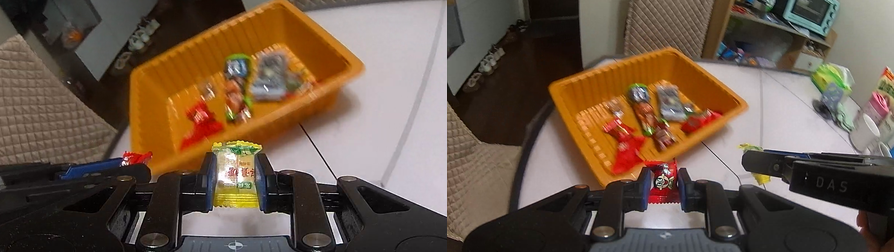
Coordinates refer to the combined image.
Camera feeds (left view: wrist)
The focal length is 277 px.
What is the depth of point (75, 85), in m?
1.955
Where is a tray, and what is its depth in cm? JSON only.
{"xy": [307, 22], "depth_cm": 35.3}
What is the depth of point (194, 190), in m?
0.093
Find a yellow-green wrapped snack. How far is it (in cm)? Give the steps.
Location: (235, 177)
Edge pixels: (235, 207), (237, 140)
Size in pixels = √((237 − 235)² + (207 − 140)²) = 67 px
Real size ≈ 3.5 cm
Depth = focal length × real size / size in pixels = 277 × 3.5 / 67 = 14.5 cm
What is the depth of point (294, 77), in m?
0.361
